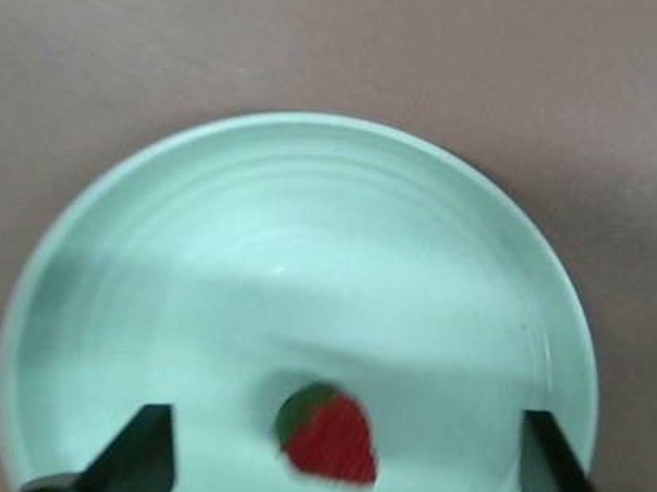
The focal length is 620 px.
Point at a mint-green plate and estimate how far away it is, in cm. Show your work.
Pixel: (263, 255)
Edges: (0, 350), (591, 350)
Apparent span = 591 - 0 = 591 px
Physical span ~ 19.5 cm
Depth = focal length * physical span / apparent span = 620 * 19.5 / 591 = 20.5 cm
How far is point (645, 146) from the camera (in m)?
0.22
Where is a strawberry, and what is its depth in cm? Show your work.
Pixel: (323, 432)
Edges: (326, 383), (326, 476)
Apparent span = 476 - 383 = 93 px
Physical span ~ 3.1 cm
Depth = focal length * physical span / apparent span = 620 * 3.1 / 93 = 20.7 cm
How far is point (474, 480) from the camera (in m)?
0.23
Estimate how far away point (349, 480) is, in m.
0.20
